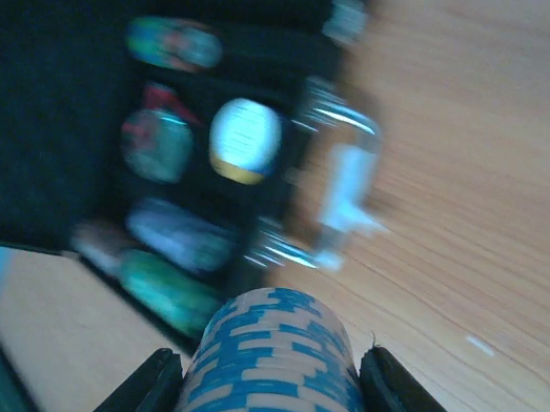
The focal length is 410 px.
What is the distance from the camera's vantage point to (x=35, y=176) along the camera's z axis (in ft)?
1.230

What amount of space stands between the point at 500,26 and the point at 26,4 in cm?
35.6

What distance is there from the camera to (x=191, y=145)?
349 mm

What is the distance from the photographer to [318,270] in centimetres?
27.8

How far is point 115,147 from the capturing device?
0.381 meters

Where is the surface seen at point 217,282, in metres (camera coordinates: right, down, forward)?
(-0.042, 0.056, 0.299)

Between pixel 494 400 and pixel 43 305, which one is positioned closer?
pixel 494 400

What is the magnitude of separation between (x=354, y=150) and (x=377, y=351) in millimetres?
189

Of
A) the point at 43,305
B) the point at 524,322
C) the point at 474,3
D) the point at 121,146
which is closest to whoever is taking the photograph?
the point at 524,322

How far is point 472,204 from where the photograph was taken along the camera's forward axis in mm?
229

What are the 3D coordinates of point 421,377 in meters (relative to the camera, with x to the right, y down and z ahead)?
(0.083, 0.098, 0.231)

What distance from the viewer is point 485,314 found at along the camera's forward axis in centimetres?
21.8

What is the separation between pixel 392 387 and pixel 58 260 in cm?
48.1

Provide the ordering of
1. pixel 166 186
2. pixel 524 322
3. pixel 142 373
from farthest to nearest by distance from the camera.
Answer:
pixel 166 186
pixel 524 322
pixel 142 373

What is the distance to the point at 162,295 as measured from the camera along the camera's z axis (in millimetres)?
300

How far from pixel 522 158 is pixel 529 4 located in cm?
8.3

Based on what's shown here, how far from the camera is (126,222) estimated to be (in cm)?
37.6

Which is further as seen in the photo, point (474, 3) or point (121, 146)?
point (121, 146)

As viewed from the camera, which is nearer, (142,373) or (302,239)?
(142,373)

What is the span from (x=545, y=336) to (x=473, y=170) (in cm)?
9.2

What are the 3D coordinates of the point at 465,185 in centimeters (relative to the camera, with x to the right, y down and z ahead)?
(10.6, -1.1, 23.3)

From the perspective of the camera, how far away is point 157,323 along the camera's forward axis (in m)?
0.315

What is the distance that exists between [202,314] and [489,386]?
0.600 ft
